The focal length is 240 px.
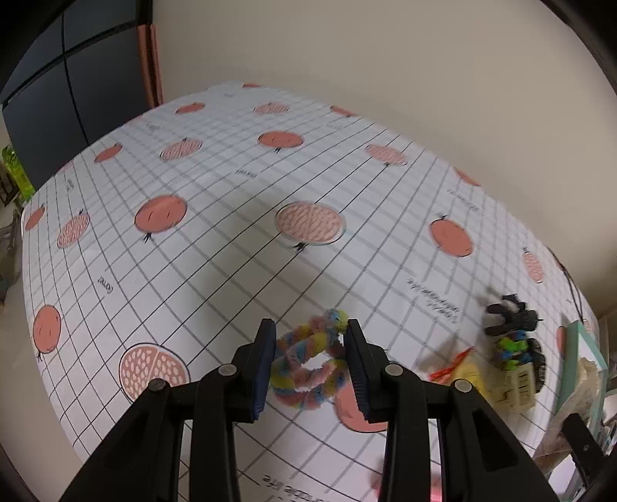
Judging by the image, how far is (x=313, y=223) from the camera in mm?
245

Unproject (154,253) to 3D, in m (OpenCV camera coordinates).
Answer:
(-0.156, -0.013, 0.206)

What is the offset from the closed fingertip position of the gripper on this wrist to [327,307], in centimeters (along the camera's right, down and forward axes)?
(1.7, 0.0, 6.7)

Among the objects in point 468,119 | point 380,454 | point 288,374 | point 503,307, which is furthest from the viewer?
point 468,119

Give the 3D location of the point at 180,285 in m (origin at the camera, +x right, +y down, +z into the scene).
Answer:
(-0.115, 0.018, 0.191)

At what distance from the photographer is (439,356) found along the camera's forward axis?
18.0 cm

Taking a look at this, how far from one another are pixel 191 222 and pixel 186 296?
3.43 inches

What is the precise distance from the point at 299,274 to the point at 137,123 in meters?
0.552

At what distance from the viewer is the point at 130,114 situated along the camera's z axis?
866mm

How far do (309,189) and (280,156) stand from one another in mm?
81

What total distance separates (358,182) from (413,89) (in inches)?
12.36

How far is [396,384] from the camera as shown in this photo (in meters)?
0.068

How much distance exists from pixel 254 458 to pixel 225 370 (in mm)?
114

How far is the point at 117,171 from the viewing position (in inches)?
10.85

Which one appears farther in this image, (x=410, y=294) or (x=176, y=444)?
(x=410, y=294)

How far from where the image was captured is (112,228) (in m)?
0.215

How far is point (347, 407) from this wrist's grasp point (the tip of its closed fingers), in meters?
0.081

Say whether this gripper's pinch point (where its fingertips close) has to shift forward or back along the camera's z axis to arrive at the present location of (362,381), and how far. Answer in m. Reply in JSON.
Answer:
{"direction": "back", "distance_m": 0.054}

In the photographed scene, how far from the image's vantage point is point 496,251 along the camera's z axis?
0.865 feet

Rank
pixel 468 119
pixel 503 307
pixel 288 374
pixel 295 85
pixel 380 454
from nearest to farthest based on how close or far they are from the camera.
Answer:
pixel 288 374 → pixel 380 454 → pixel 503 307 → pixel 468 119 → pixel 295 85

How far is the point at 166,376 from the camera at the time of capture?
0.149 m

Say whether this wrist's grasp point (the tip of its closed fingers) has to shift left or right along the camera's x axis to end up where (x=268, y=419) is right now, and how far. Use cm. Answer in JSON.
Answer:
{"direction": "left", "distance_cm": 2.8}

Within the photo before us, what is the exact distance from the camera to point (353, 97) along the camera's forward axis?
0.457 metres

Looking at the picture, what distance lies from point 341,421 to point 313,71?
69.0cm

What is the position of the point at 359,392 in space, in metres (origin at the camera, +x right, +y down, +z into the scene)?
(0.020, 0.048, 0.078)

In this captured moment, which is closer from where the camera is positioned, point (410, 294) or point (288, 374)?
point (288, 374)

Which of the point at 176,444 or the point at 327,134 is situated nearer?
the point at 176,444
